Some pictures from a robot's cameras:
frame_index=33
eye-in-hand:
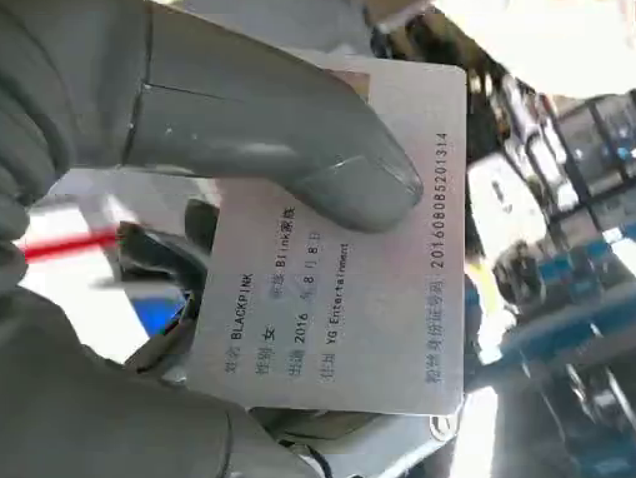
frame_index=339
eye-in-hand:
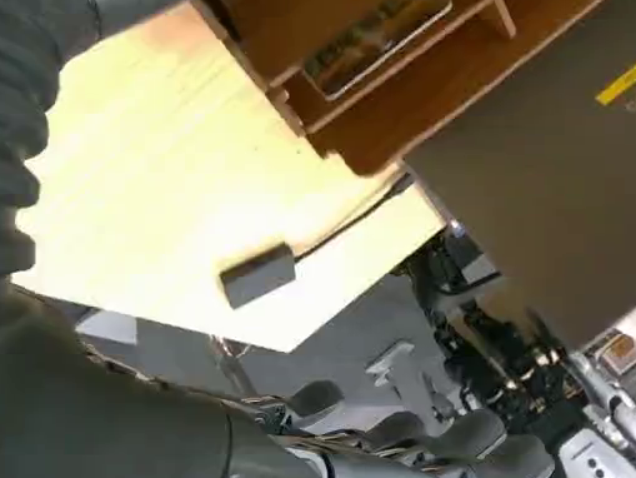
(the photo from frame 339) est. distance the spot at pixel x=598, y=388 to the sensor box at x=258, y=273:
198 cm
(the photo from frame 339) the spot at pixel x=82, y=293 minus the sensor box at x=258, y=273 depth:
-8 cm
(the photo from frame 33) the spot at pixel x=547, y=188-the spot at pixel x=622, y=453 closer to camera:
The spot at pixel x=622, y=453
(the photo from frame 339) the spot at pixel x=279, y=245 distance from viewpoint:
53 cm
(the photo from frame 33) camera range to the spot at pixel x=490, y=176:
192 cm
